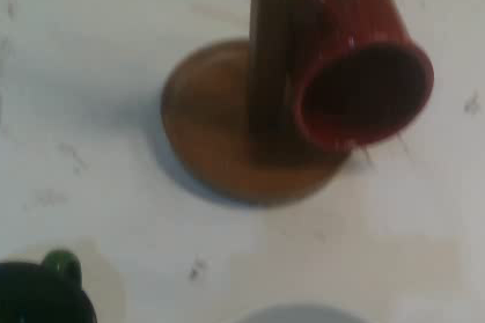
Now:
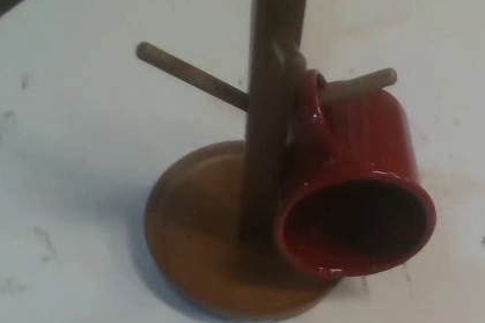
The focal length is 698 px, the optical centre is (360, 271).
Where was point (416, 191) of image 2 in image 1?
[416, 53]
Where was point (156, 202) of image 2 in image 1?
[168, 104]
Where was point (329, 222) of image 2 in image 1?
[331, 102]
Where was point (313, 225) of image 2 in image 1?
[318, 105]
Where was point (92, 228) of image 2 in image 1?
[111, 138]
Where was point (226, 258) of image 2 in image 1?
[243, 148]
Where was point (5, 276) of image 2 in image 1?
[43, 189]
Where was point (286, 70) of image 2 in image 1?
out of view
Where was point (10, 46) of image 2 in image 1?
out of view
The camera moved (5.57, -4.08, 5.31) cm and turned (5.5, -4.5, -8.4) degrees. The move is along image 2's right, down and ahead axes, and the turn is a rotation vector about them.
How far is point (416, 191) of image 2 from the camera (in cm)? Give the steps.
In image 1: (416, 53)
Lens distortion: small
Without the rotation = (416, 53) rotated by (-5.5, 4.5, 8.4) degrees = (496, 137)
Disparity in x = 496 - 416 = 80 px
Pixels from centre = 496 - 360 = 136 px
Depth = (focal length × move right - pixels from centre × move ahead) / disparity = (698 × 5.57 - 136 × 5.31) / 80 = (3887.86 - 722.16) / 80 = 3165.7 / 80 = 39.6 cm
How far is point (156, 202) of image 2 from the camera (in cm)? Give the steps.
In image 1: (168, 104)
Lens distortion: small
Without the rotation = (168, 104) rotated by (-5.5, 4.5, 8.4) degrees = (249, 154)
Disparity in x = 249 - 156 = 93 px
Pixels from centre = 249 - 360 = -111 px
Depth = (focal length × move right - pixels from centre × move ahead) / disparity = (698 × 5.57 - (-111) × 5.31) / 93 = (3887.86 - (-589.41)) / 93 = 4477.27 / 93 = 48.1 cm
